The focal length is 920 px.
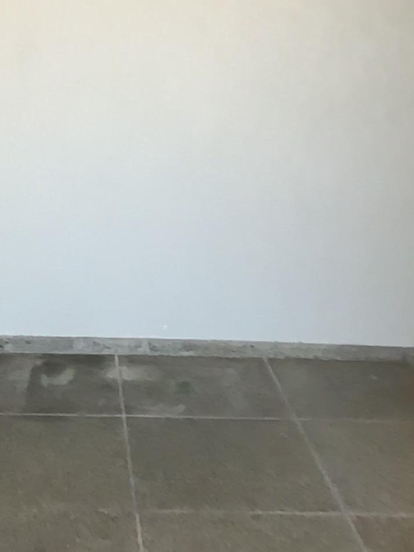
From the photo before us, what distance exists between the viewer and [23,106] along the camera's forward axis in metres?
3.81

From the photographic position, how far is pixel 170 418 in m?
3.59

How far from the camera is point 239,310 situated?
4.25 metres

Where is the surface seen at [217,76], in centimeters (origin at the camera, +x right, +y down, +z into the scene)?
(4, -84, 390)

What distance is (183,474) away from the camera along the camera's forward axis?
3.18 metres

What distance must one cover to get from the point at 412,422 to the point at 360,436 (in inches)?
10.9

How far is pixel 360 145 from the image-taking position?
408 centimetres

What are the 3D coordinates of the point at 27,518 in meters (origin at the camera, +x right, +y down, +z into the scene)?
(-0.56, 0.76, 2.83)

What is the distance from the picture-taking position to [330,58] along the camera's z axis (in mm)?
3942

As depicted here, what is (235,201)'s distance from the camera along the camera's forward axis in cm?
408

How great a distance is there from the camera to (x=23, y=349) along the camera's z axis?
161 inches

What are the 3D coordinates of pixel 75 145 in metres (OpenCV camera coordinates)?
(-0.56, -0.56, 3.90)

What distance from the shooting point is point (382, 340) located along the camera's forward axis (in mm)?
4388
